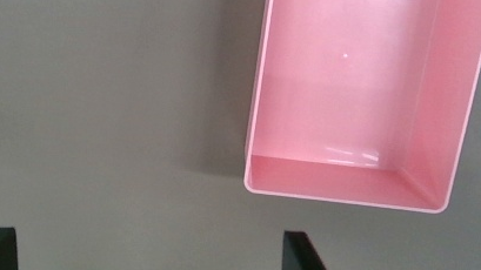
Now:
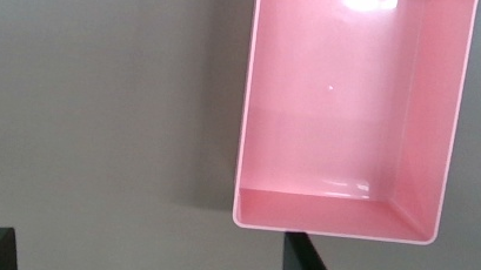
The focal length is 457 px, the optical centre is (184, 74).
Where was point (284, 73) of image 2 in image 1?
[298, 39]
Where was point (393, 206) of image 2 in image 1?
[403, 175]
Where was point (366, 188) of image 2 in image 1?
[377, 157]
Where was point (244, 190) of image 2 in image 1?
[255, 157]
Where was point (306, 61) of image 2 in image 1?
[321, 28]
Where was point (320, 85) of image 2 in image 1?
[335, 52]
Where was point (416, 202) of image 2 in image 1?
[428, 171]
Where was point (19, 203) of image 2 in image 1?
[30, 166]
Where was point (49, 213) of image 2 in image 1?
[60, 175]
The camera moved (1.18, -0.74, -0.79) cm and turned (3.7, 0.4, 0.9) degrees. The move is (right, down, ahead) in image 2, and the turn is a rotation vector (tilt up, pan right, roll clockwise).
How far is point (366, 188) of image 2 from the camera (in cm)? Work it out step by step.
In image 1: (377, 157)
Lens distortion: small
With the camera's turn undone = (377, 157) rotated by (-3.7, -0.4, -0.9) degrees = (377, 185)
Parallax in x = 377 - 366 = 11 px
Pixels from centre = 377 - 184 = 193 px
Depth = (focal length * move right - pixels from centre * move ahead) / parallax = (457 * 1.18 - 193 * (-0.79)) / 11 = (539.26 - (-152.47)) / 11 = 691.73 / 11 = 62.9 cm
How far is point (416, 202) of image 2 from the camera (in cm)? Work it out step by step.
In image 1: (428, 171)
Lens distortion: small
With the camera's turn undone = (428, 171) rotated by (-3.7, -0.4, -0.9) degrees = (429, 198)
Parallax in x = 429 - 416 = 13 px
Pixels from centre = 429 - 184 = 245 px
Depth = (focal length * move right - pixels from centre * move ahead) / parallax = (457 * 1.18 - 245 * (-0.79)) / 13 = (539.26 - (-193.55)) / 13 = 732.81 / 13 = 56.4 cm
